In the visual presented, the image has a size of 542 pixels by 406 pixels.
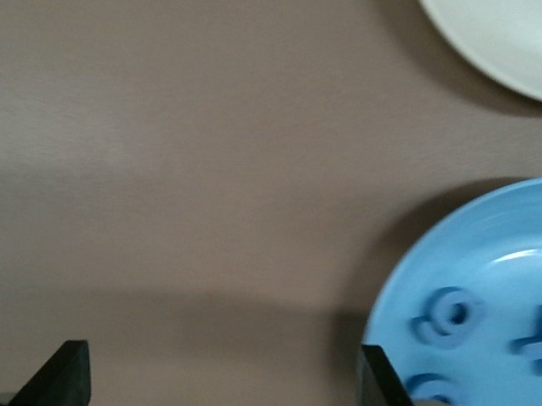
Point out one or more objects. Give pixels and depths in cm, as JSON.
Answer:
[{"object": "beige plate", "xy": [508, 22], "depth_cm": 23.4}]

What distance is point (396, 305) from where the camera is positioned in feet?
0.77

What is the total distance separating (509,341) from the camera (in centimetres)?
24.5

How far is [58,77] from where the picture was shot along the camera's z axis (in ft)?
0.79

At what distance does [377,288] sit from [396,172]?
0.206ft

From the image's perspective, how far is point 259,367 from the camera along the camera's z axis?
0.25 m

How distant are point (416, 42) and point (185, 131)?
0.428 feet

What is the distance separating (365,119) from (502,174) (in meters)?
0.08

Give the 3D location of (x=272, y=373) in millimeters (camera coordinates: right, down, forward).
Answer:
(0, 93, 249)

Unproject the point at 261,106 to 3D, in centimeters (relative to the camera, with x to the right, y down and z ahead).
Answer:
(-0.5, -5.1, 24.1)

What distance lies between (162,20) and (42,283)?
157 mm

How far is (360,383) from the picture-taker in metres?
0.15

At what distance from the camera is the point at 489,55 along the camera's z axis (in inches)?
8.88

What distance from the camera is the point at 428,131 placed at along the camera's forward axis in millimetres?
242

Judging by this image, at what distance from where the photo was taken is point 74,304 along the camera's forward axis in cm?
24.7
